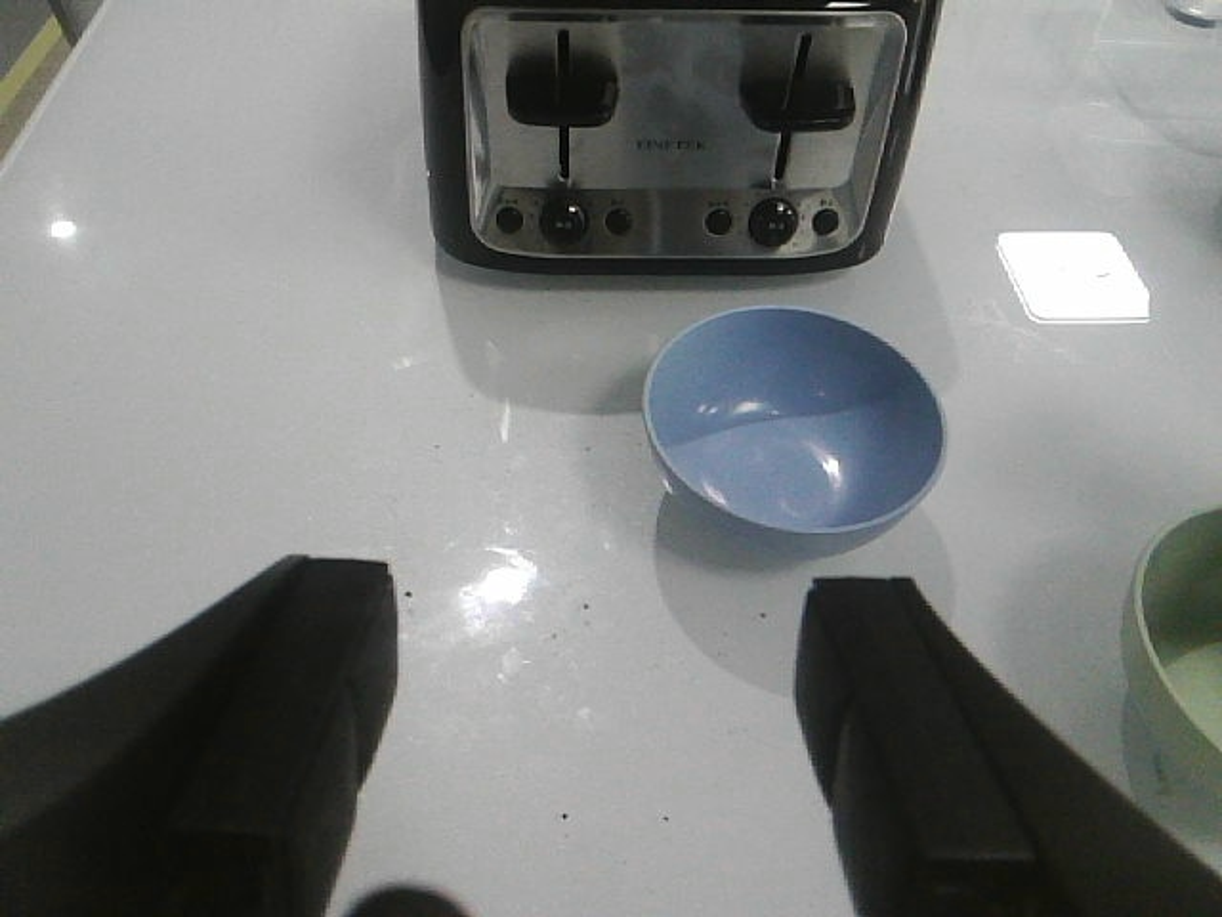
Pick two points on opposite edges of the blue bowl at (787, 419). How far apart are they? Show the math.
Actual size ≈ 13.2 cm
Opposite edges: (650, 373), (938, 469)
Apparent size = √((938 - 650)² + (469 - 373)²) = 304 px
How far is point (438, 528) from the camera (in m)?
0.435
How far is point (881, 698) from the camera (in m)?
0.090
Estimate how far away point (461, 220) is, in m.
0.513
